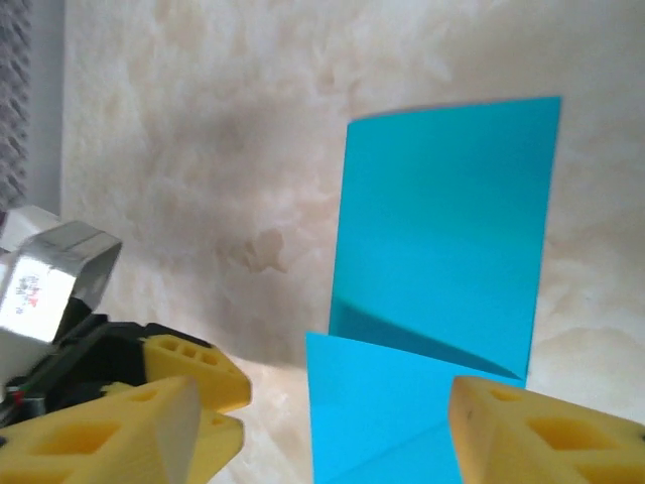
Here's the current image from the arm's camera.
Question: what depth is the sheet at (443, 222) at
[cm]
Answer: ~16.9 centimetres

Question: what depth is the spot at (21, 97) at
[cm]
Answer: ~62.3 centimetres

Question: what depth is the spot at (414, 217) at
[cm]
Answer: ~17.9 centimetres

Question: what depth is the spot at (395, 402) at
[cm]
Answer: ~17.7 centimetres

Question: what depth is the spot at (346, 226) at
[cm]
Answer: ~20.7 centimetres

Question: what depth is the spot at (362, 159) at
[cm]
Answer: ~20.1 centimetres

